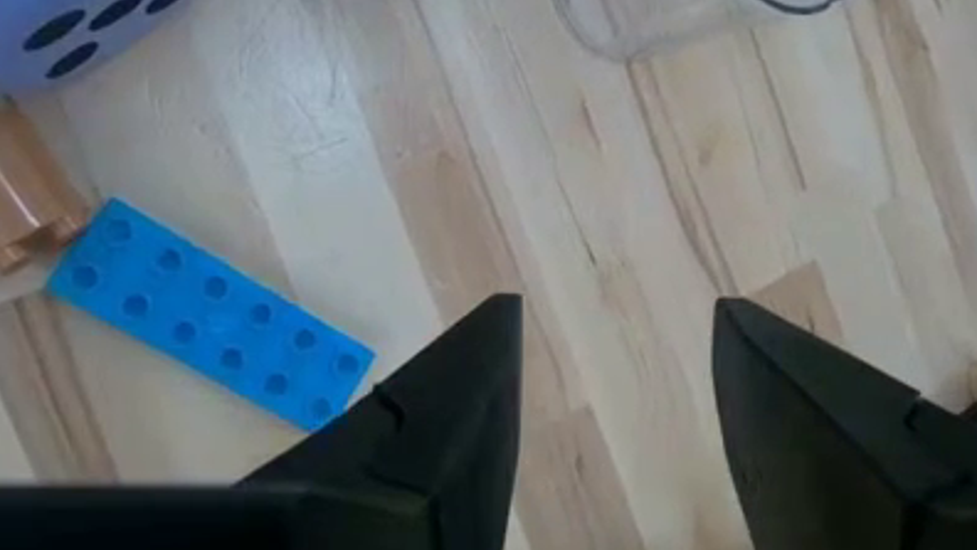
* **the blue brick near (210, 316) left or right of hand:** Left
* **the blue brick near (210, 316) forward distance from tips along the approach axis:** 12.4 cm
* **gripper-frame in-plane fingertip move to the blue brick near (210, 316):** Left: 11.5 cm, down: 6.9 cm
